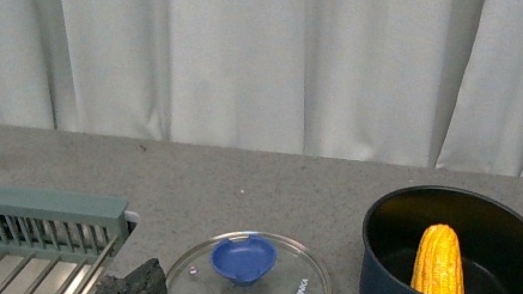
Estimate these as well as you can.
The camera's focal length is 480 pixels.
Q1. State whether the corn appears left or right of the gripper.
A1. Right

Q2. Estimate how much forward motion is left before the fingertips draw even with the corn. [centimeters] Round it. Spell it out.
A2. Twenty-six centimetres

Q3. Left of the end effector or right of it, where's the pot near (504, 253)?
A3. Right

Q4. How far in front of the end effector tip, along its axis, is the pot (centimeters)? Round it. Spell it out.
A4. Thirty-one centimetres

